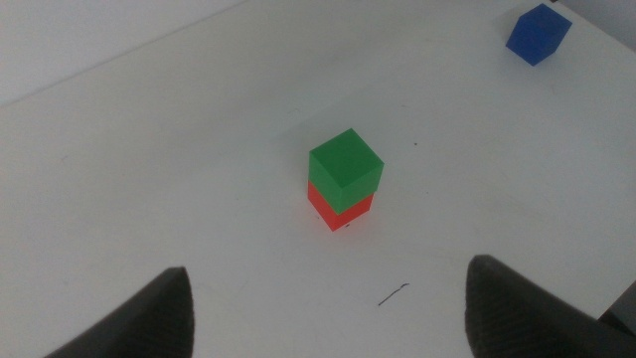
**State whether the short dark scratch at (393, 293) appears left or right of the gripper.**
Right.

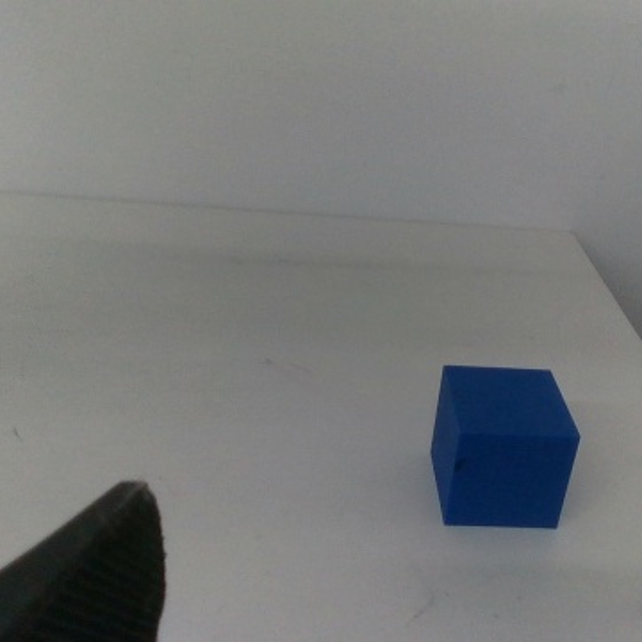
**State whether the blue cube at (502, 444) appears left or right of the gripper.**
Right.

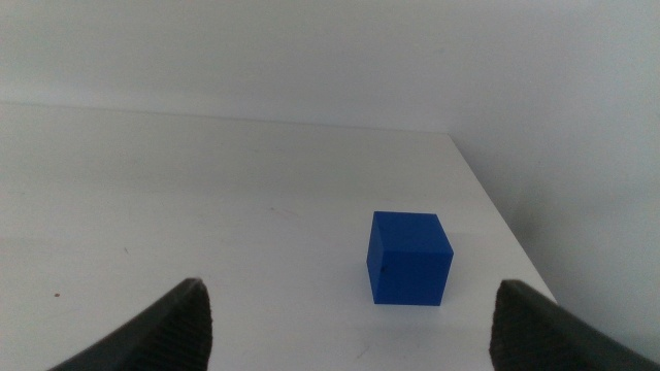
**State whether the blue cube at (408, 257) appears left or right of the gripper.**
Right.

